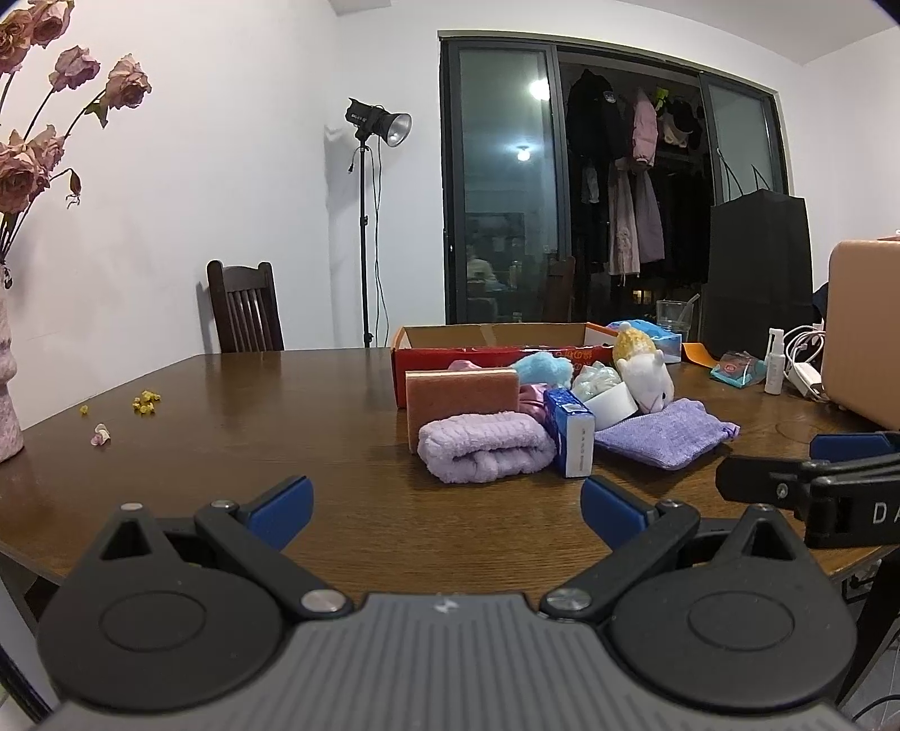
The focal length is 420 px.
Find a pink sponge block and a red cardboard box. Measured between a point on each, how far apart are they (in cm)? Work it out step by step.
Pink sponge block: at (436, 394), depth ≈ 35.8 cm
Red cardboard box: at (589, 348), depth ≈ 49.5 cm
Gap in the image plane ≈ 18.9 cm
Depth gap = 49.5 - 35.8 = 13.7 cm
Total distance = √(gap in the image plane² + depth gap²) = √(18.9² + 13.7²) = 23.3 cm
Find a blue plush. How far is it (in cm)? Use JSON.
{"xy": [541, 366], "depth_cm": 42.8}
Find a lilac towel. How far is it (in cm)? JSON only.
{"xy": [667, 440], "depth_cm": 30.4}
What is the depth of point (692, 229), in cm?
301.3
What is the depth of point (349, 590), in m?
0.201
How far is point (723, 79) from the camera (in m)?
1.777
